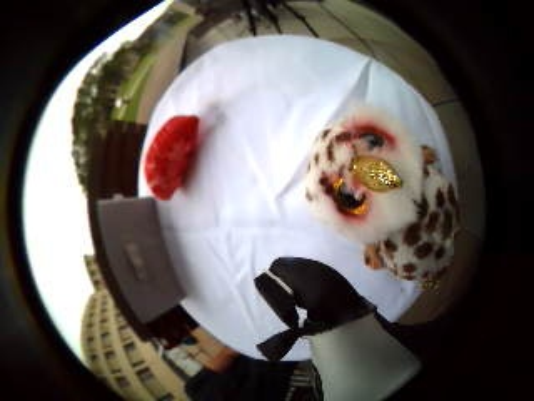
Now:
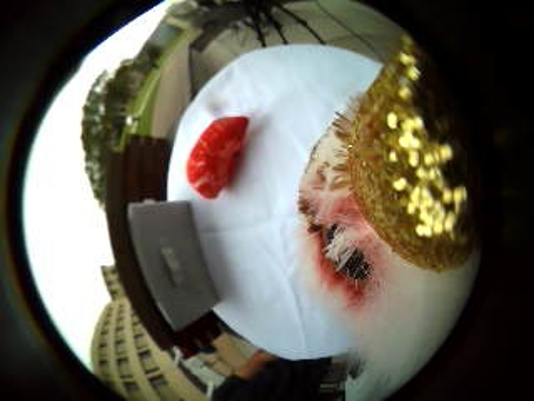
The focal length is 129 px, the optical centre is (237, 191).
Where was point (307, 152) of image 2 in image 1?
[254, 156]
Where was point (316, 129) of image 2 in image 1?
[268, 131]
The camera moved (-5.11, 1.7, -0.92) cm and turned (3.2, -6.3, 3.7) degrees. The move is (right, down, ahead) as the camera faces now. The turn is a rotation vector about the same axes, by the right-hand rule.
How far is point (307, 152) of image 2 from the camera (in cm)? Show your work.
Same point in image 1: (254, 156)
Lens distortion: too large to triangulate
Depth by eye ≈ 13.5 cm
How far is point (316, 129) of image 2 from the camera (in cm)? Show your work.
Same point in image 1: (268, 131)
Lens distortion: too large to triangulate
Depth by eye ≈ 12.4 cm
